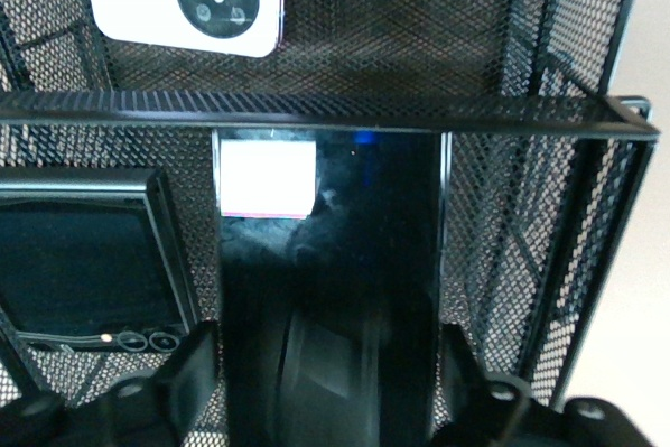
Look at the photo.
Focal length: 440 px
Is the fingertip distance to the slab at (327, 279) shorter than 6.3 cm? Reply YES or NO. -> YES
